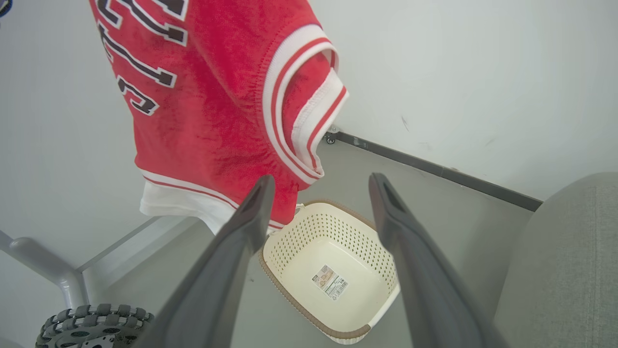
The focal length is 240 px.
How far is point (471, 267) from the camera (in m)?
0.651
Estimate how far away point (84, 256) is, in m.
0.753
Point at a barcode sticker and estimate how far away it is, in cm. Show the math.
Location: (331, 283)
Endpoints: (318, 272), (342, 293)
Apparent size = √((342 - 318)² + (293 - 272)²) = 32 px
Real size ≈ 8.7 cm
Depth = focal length × real size / apparent size = 240 × 8.7 / 32 = 65.2 cm
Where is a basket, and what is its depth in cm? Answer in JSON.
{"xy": [327, 264], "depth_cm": 70.1}
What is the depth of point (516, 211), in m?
0.754
